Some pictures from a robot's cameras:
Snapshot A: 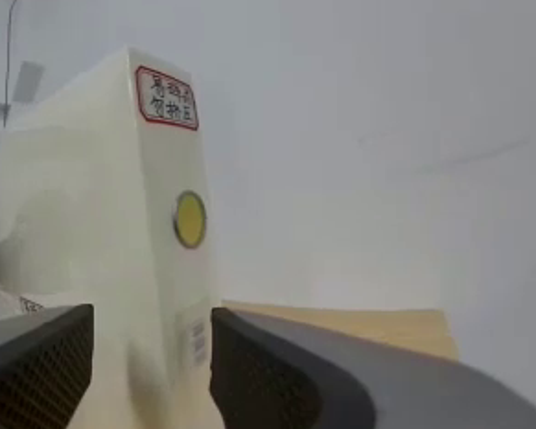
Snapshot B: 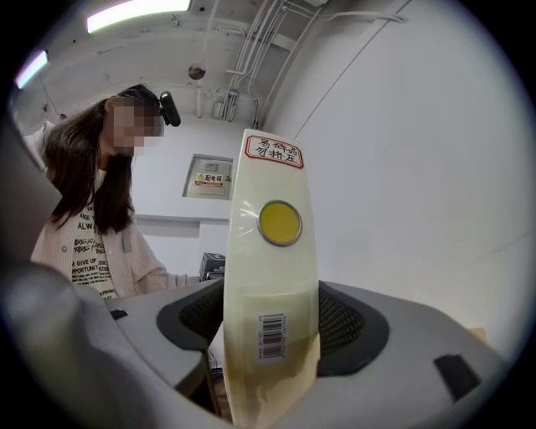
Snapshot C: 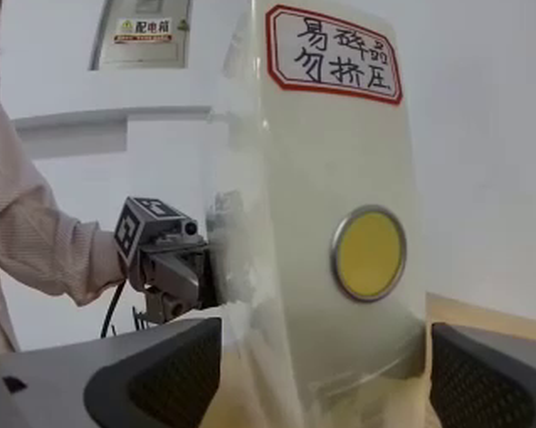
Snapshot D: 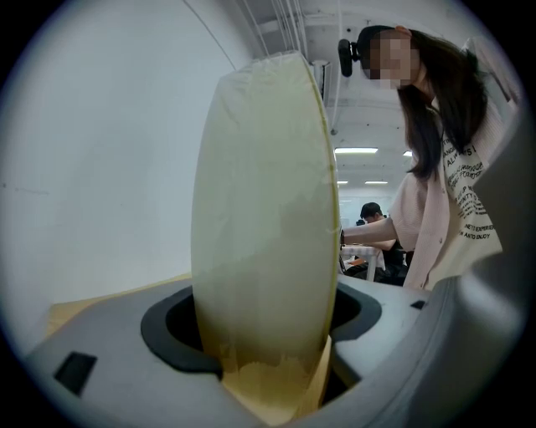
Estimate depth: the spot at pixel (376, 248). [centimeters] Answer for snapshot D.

Maybe 79.3 cm.

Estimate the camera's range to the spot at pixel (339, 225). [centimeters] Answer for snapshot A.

Depth: 56.2 cm.

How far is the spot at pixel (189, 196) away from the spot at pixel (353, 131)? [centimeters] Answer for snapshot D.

That's roughly 433.6 cm.

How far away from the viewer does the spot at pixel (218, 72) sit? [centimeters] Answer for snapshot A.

Somewhere near 56.4 cm.

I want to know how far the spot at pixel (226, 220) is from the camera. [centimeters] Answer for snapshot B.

It's roughly 107.5 cm from the lens.

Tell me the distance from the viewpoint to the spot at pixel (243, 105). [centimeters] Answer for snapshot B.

Its depth is about 130.3 cm.

